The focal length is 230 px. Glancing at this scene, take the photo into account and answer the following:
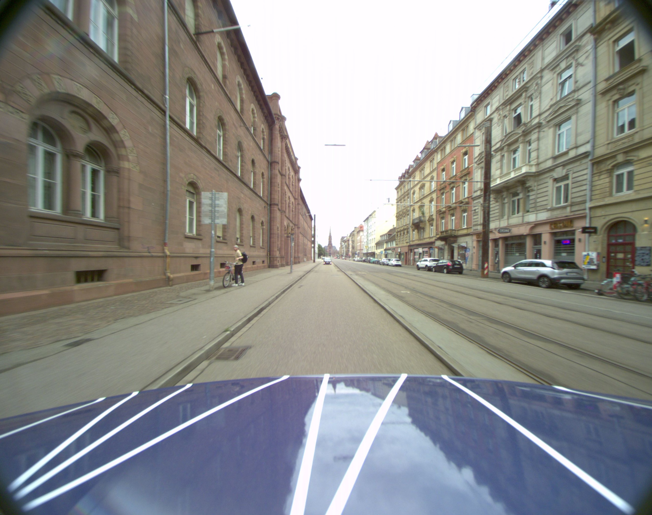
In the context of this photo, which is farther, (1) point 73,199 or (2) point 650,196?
(2) point 650,196

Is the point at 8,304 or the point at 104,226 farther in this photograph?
the point at 104,226

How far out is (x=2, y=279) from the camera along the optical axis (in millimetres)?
4779

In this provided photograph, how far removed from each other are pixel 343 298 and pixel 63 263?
8.18 m

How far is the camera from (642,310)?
7565 millimetres

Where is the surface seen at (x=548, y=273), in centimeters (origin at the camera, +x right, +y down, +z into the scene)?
(1182, 72, 1225)

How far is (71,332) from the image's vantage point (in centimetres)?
442

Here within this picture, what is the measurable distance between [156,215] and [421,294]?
37.2ft

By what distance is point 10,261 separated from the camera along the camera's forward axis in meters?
4.88

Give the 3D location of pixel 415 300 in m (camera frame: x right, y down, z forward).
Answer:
(3.18, 1.46, 8.21)

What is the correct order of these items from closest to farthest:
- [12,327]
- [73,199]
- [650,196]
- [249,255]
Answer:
[12,327]
[73,199]
[650,196]
[249,255]

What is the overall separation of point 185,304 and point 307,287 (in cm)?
627

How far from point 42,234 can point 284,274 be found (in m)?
13.4

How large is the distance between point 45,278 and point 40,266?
279 millimetres

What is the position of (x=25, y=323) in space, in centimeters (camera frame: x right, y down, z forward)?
(-628, 133, 477)

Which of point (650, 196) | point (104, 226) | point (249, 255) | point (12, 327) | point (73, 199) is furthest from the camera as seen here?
point (249, 255)

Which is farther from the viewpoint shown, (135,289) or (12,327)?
(135,289)

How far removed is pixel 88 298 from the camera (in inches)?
253

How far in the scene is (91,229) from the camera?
6.87m

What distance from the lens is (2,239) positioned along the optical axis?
4.85 metres

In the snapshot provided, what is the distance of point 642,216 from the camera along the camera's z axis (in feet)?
39.5

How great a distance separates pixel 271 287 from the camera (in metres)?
11.5

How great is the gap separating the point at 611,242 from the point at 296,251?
1461 inches
